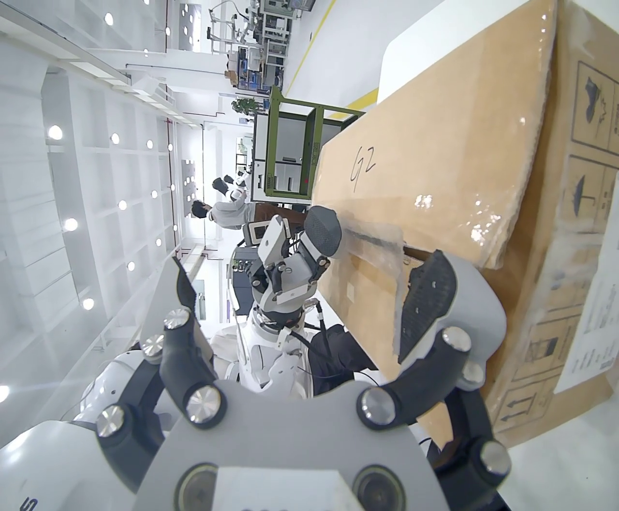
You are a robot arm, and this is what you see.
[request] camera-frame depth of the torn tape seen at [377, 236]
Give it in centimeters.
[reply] 17.9cm
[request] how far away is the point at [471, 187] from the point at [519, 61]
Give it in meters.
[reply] 0.052m
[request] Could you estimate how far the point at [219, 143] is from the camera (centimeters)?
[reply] 630.9cm
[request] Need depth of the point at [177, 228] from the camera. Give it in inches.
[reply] 268.1in
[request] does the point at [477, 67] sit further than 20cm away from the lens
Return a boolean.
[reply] false
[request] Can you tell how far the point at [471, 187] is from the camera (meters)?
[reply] 0.102m
